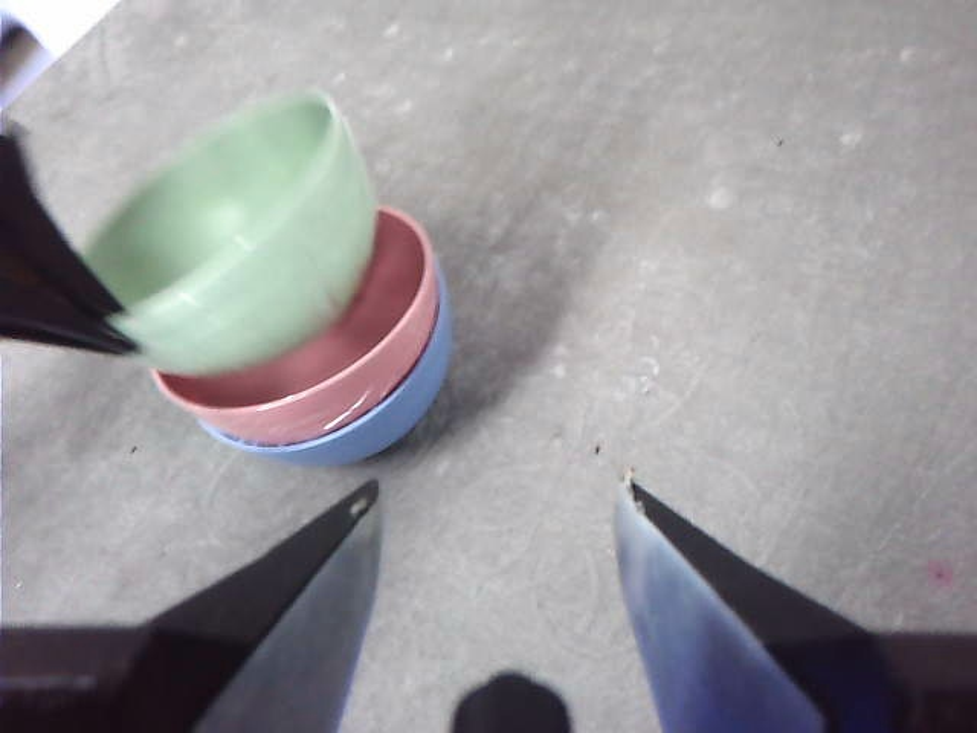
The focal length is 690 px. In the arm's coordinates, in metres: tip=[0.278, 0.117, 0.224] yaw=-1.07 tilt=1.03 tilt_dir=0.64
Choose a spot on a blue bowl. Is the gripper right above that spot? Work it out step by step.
Blue bowl: at (405, 403)
Spot straight below the gripper: (600, 712)
Offset right in the picture ≈ -0.077 m
Offset up in the picture ≈ 0.122 m
Picture right, in the arm's axes = (cos(yaw), sin(yaw)) = (cos(-1.07), sin(-1.07)) = (0.480, -0.877)
Picture up, in the arm's axes = (-sin(yaw), cos(yaw)) = (0.877, 0.480)
Move = offset right * picture right + offset up * picture up = -0.077 * (0.480, -0.877) + 0.122 * (0.877, 0.480) = (0.070, 0.126) m
New position = tip + move = (0.278, 0.117) + (0.070, 0.126) = (0.348, 0.243) m
Distance to move = sqrt(0.070^2 + 0.126^2) = 0.144 m
Lined up (within 0.02 m)? 0.144 >= 0.02, so no
